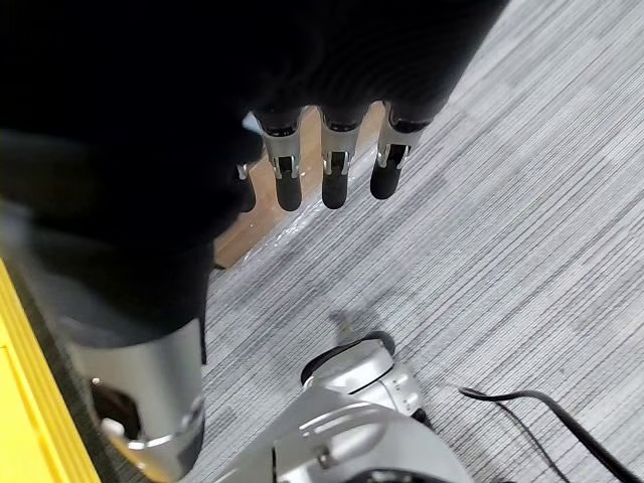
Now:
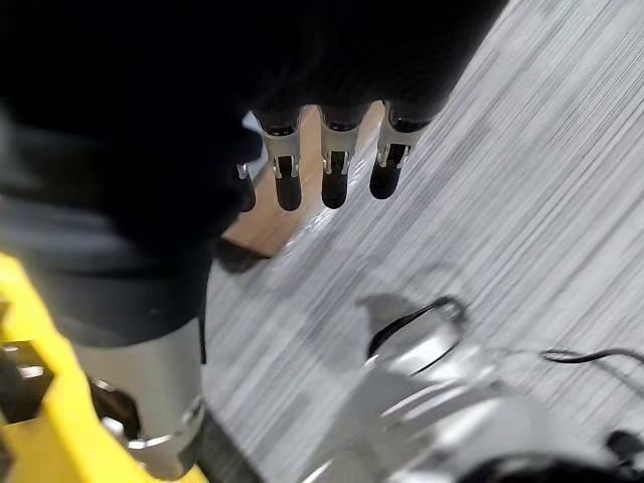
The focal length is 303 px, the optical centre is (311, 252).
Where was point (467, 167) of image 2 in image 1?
[419, 214]
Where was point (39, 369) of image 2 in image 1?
out of view
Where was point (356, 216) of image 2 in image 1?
[313, 242]
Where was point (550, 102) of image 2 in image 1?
[501, 168]
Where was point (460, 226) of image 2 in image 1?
[404, 268]
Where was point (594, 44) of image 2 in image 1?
[549, 122]
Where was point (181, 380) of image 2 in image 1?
on the gripper
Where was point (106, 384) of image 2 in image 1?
on the gripper
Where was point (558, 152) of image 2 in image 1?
[500, 215]
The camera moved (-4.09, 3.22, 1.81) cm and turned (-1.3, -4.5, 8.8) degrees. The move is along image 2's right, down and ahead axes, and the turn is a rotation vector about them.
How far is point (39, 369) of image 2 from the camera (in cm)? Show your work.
In image 1: out of view, so can't triangulate
Depth by eye: about 50.1 cm
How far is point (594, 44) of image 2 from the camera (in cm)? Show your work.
In image 1: (549, 122)
Lens distortion: too large to triangulate
Depth by eye: about 49.7 cm
